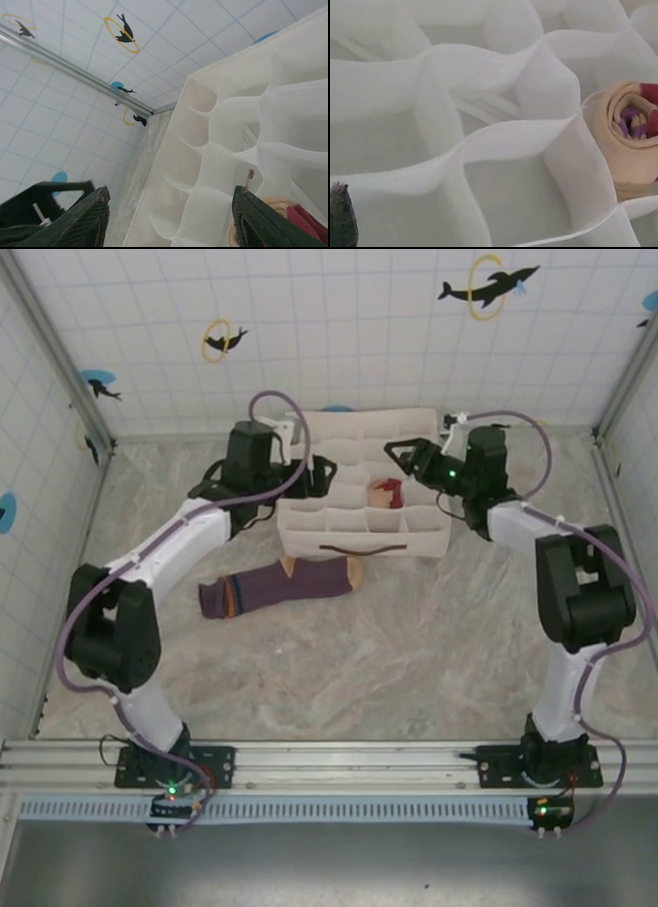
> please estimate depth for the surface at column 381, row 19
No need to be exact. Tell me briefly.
283mm, roughly.
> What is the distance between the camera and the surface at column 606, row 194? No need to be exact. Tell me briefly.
Roughly 244mm from the viewpoint.
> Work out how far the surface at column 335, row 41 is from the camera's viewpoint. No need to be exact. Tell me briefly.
Looks like 304mm.
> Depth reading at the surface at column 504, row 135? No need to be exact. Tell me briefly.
About 261mm from the camera.
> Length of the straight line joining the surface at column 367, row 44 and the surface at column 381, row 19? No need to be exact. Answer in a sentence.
It comes to 32mm.
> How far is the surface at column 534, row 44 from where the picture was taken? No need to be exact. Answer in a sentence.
It's roughly 268mm from the lens.
